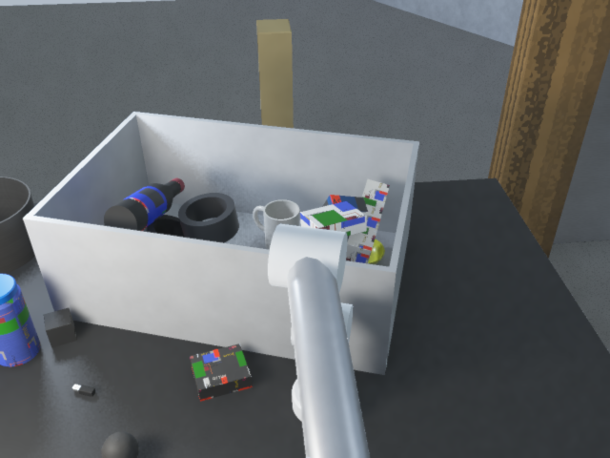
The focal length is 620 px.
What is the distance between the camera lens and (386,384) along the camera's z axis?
1.00 meters

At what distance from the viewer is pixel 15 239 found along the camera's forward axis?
1.21 meters

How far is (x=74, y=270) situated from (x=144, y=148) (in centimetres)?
39.3

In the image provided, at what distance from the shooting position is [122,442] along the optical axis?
0.86 m

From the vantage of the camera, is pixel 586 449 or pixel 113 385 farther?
pixel 113 385

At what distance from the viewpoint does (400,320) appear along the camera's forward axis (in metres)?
1.12

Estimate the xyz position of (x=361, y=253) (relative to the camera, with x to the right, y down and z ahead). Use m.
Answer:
(0.100, 0.043, 1.099)

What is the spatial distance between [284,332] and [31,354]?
0.43 metres

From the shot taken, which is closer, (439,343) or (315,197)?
(439,343)

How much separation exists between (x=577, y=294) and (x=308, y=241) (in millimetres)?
1805

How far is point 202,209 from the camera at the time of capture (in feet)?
3.82

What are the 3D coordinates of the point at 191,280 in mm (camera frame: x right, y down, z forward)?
(-182, 82, 992)

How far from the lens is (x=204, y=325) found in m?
1.05

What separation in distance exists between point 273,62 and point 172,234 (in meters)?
1.18

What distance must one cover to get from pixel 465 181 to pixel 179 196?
67.8 centimetres

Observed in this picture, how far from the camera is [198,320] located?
3.424 feet

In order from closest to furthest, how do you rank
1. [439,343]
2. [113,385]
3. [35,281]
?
[113,385], [439,343], [35,281]

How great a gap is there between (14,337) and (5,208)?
0.45 m

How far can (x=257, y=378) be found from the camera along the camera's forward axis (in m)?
1.01

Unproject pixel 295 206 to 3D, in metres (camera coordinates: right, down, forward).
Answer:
(-0.018, -0.046, 1.260)

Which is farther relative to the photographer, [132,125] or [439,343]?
[132,125]

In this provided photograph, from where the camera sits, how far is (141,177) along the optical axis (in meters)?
1.36

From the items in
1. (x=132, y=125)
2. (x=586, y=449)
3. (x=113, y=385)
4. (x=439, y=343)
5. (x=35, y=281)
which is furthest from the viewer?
(x=132, y=125)
